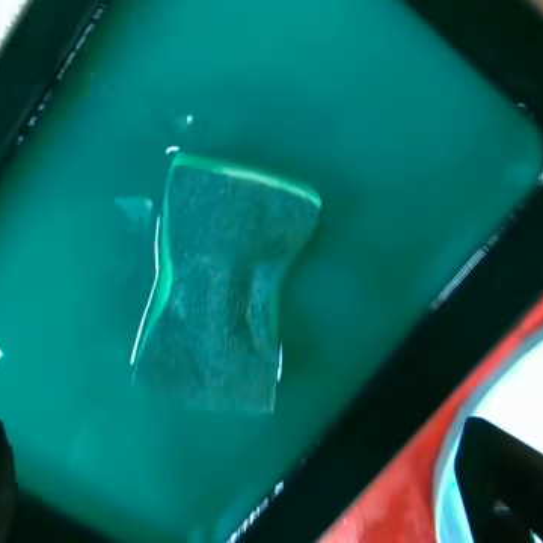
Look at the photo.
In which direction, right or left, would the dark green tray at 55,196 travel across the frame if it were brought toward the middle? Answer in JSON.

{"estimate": "right"}

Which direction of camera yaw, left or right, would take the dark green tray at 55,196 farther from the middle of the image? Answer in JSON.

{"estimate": "right"}

